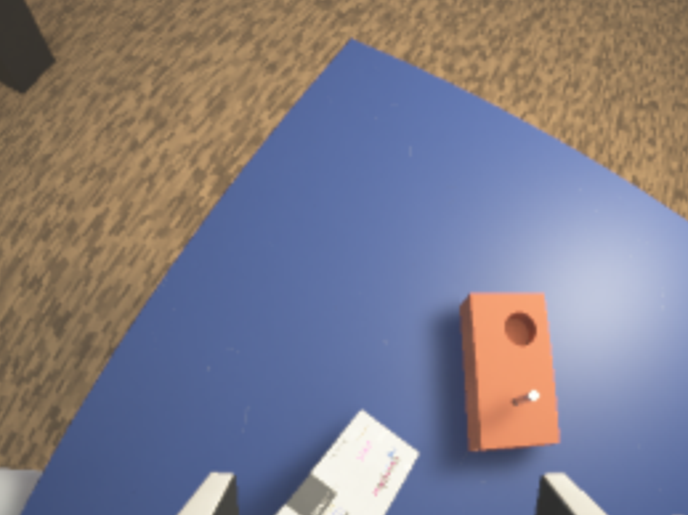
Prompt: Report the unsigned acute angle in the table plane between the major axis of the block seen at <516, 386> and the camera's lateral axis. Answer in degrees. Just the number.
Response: 89

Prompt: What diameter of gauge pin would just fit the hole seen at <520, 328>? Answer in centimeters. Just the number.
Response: 3.2

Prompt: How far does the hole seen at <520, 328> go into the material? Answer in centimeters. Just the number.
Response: 2.0

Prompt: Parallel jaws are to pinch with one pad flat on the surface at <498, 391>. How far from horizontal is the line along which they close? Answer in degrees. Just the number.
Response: 89

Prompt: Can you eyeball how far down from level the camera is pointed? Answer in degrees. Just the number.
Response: 67

